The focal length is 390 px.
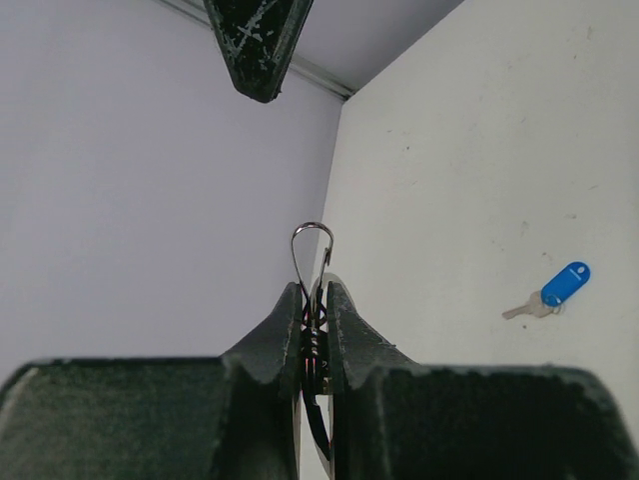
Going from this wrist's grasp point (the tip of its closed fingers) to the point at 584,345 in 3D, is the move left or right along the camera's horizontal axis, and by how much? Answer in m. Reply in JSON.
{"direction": "right", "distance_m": 0.221}

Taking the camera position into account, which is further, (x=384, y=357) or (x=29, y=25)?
(x=29, y=25)

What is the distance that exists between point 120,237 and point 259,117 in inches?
14.70

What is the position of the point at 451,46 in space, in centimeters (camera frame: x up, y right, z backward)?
(30.6, 20.5, -60.2)

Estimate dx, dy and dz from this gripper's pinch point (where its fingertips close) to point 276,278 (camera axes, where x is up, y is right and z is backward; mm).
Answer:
(-51, -88, -640)

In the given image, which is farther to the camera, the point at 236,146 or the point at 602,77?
the point at 236,146

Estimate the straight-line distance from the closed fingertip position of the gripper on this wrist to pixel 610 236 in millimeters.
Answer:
307

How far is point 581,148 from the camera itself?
0.373 metres

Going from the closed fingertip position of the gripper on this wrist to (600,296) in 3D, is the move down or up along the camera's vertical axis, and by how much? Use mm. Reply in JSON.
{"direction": "down", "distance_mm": 26}

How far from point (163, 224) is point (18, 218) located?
21.2 cm

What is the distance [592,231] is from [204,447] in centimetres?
40.2

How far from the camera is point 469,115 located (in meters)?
0.524

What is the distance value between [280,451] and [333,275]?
2.132ft

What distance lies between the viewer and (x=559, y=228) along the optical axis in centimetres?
37.0

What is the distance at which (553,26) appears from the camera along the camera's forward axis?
44.3cm

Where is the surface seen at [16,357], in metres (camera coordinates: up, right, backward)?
(-0.167, -0.448, -0.571)

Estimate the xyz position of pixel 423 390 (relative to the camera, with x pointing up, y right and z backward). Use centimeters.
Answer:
(-1.2, 0.9, -3.3)

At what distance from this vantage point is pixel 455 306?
45.5 centimetres

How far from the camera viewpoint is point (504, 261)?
414mm

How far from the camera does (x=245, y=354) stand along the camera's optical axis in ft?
0.264

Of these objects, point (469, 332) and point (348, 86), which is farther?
point (348, 86)

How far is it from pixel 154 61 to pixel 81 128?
195 millimetres

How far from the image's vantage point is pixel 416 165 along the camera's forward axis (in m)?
0.594

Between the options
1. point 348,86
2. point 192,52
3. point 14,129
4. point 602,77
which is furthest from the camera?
point 348,86

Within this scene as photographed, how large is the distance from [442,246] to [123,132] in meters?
0.583

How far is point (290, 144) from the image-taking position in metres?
0.858

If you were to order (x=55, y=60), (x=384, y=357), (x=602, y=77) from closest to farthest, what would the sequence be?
(x=384, y=357) → (x=602, y=77) → (x=55, y=60)
